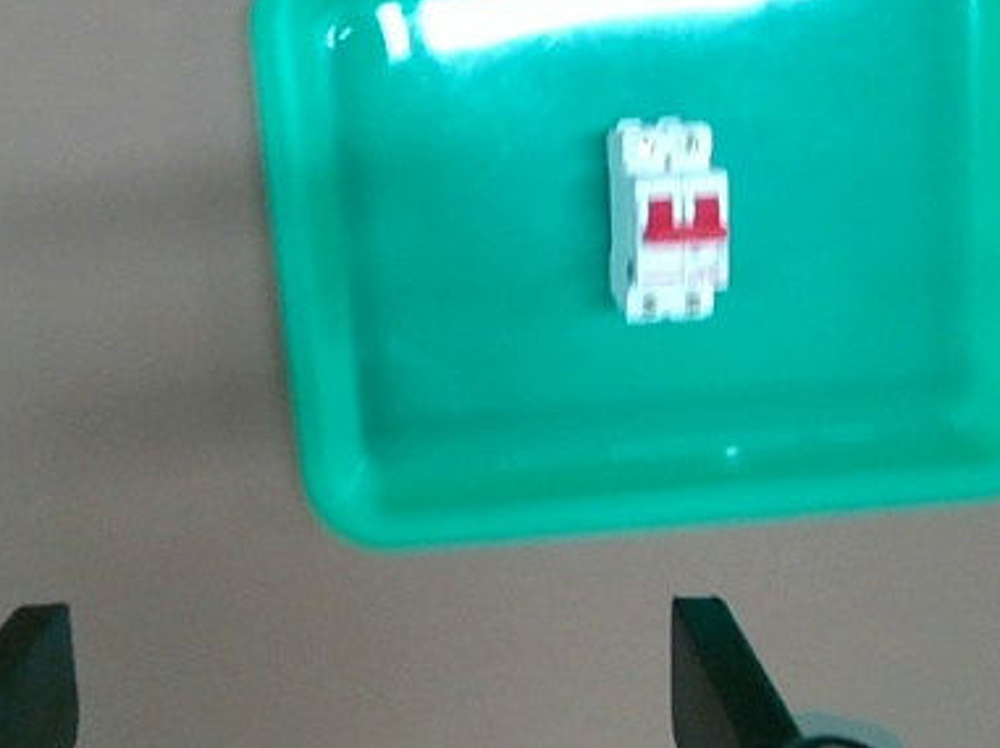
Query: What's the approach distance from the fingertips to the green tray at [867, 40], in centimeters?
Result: Approx. 28.6 centimeters.
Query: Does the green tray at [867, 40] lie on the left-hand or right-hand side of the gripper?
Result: From what I can see, right.
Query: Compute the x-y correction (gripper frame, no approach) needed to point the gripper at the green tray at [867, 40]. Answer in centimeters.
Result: Go 19.8 centimeters to the right and 11.7 centimeters up.
